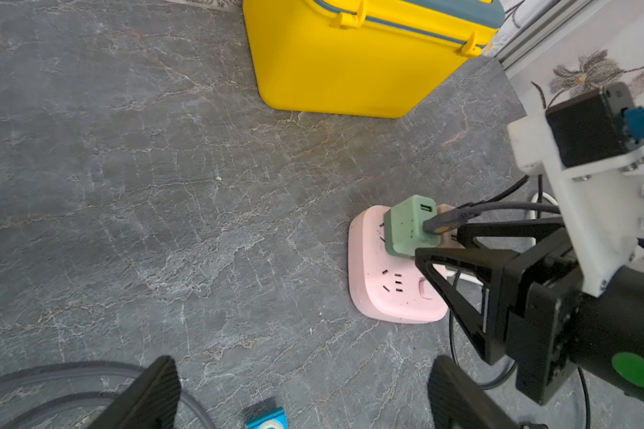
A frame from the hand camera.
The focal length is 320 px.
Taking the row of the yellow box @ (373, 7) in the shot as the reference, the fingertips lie below it.
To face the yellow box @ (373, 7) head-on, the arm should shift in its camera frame up.
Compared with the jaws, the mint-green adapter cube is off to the right.
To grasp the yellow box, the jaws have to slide right.
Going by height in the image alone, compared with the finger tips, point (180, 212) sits higher.
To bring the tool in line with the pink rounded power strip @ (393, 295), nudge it right.
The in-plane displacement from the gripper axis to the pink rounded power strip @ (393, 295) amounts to 3.2 inches right and 4.6 inches down.
